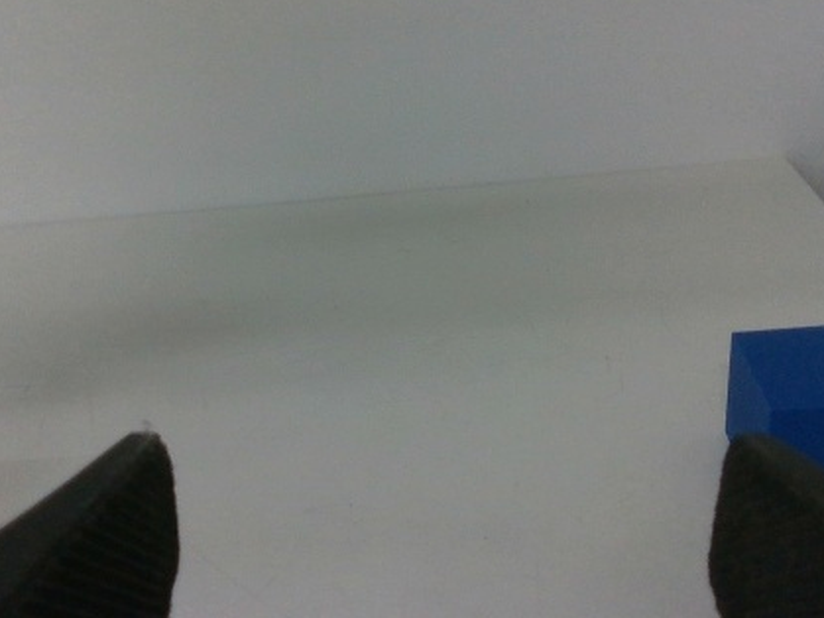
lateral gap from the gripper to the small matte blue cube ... 0.140 m to the right
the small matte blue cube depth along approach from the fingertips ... 0.179 m
